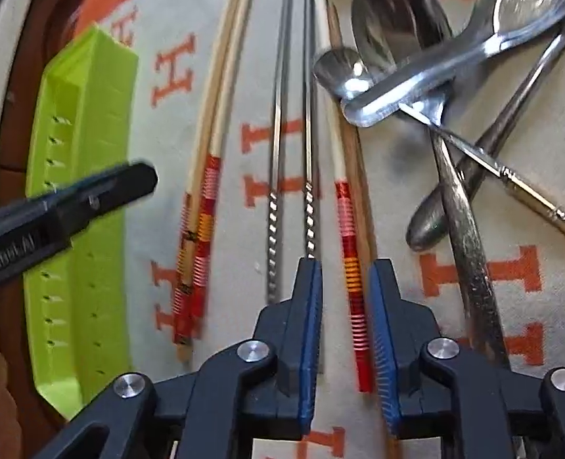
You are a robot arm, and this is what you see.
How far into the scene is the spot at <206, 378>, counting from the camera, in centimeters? 7.4 cm.
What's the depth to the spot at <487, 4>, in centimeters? 12.5 cm.
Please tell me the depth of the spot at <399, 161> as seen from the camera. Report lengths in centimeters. 15.5 cm.
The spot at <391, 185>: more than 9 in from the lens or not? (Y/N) N.
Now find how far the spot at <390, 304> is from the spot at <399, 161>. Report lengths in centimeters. 7.9 cm.
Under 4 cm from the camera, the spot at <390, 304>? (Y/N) N.
